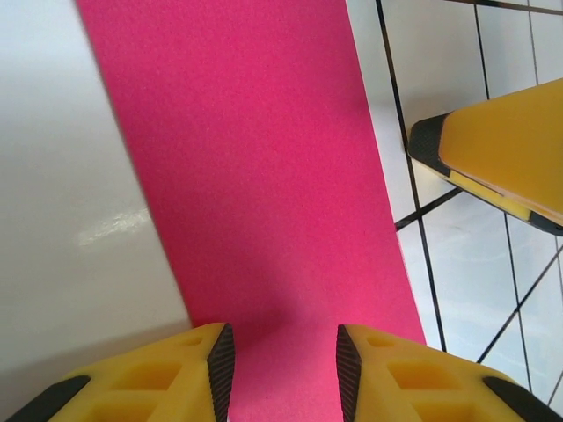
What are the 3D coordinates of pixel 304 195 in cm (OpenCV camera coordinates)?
(0.8, -0.6, 11.7)

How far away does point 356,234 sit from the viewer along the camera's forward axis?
0.438 feet

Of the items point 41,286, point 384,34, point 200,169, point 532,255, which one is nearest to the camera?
point 41,286

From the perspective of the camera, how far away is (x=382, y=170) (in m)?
0.144

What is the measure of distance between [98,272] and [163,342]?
2.2cm

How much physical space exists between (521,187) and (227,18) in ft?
0.300

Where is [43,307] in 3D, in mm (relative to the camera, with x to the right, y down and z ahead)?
(-49, 20, 72)

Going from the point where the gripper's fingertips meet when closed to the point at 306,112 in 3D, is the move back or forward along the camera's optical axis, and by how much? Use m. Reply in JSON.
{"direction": "forward", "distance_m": 0.025}

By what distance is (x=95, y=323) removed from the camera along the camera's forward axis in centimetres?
7.8

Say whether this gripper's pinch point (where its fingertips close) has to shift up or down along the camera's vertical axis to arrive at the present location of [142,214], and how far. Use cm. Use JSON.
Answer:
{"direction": "up", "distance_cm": 3.4}

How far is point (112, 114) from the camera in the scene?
0.081 meters

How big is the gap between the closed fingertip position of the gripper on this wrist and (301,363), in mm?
27

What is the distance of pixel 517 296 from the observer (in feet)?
0.778

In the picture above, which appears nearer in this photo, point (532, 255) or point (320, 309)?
point (320, 309)

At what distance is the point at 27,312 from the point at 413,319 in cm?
14.4

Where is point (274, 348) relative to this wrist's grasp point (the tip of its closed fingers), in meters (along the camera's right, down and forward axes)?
(-0.003, 0.008, 0.015)

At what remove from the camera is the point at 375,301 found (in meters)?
0.140

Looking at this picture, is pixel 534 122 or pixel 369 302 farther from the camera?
pixel 369 302

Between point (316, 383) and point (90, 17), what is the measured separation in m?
0.124

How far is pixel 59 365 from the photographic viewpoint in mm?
74

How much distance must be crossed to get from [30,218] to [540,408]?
3.87 inches

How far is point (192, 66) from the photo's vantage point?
3.66 inches

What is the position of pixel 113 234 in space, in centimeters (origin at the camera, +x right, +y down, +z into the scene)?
(-3.9, 0.5, 8.1)

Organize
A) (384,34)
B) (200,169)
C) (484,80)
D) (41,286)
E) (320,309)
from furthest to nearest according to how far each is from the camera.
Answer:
(484,80) > (384,34) > (320,309) > (200,169) > (41,286)

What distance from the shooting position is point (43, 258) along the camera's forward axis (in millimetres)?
72

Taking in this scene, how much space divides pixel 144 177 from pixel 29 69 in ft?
0.102

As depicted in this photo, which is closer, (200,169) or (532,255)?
(200,169)
